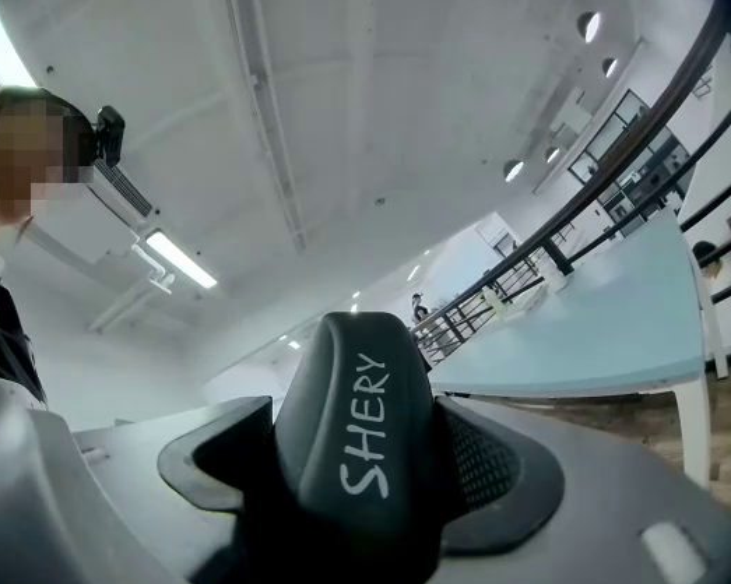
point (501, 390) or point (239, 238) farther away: Point (239, 238).
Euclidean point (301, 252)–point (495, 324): 3.59 meters.
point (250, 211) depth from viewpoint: 2.62 meters.
